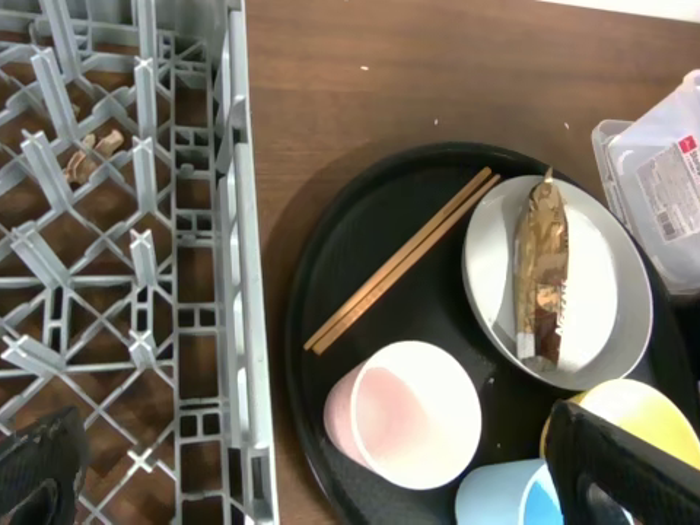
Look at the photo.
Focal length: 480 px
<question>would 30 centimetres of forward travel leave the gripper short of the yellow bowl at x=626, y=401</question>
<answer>no</answer>
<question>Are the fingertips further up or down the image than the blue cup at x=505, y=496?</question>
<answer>up</answer>
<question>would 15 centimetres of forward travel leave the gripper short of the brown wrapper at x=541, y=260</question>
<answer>yes</answer>
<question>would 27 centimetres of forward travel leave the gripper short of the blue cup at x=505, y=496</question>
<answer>no</answer>
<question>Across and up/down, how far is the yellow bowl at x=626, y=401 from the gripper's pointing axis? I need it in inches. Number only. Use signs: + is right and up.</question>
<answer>[9.1, -7.0]</answer>
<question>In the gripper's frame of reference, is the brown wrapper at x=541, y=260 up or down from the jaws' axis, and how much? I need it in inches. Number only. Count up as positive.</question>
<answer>-3.7</answer>
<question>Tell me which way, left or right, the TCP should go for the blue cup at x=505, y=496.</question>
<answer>right</answer>
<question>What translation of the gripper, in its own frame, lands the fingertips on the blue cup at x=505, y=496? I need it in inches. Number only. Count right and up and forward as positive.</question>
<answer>[4.3, -6.8, 4.7]</answer>
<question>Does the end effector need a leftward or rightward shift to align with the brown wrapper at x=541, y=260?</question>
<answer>right</answer>
